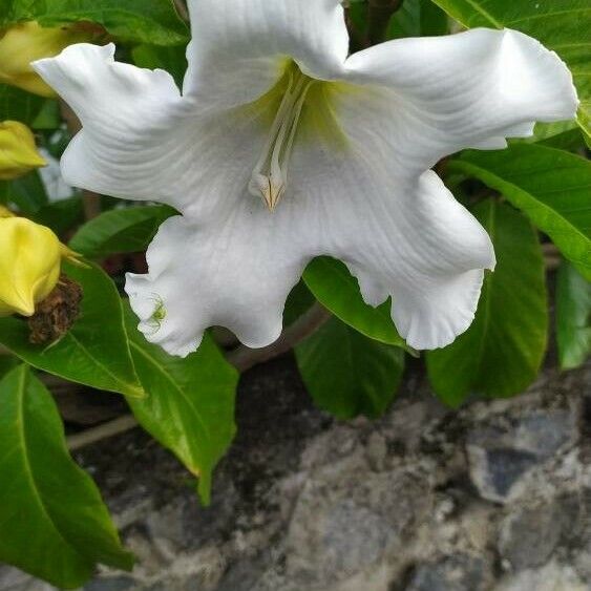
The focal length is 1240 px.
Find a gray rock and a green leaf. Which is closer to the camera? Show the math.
Gray rock: pixel (515, 449), depth ≈ 42.2 cm
Green leaf: pixel (499, 317), depth ≈ 38.3 cm
Compare the depths: 38.3 < 42.2
Answer: green leaf
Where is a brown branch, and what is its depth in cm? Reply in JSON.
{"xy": [235, 358], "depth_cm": 39.1}
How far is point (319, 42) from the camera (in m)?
0.243
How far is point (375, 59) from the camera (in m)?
0.245
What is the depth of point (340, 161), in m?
0.277
